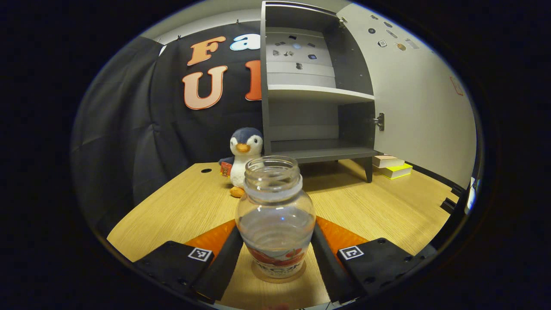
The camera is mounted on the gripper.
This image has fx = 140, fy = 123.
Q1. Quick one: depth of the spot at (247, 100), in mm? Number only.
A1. 739

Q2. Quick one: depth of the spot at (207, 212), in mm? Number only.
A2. 320

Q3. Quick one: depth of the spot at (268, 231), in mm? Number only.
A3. 91

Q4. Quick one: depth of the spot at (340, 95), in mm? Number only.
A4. 358

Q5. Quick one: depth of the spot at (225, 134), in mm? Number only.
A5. 796

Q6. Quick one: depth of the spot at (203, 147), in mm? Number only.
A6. 812

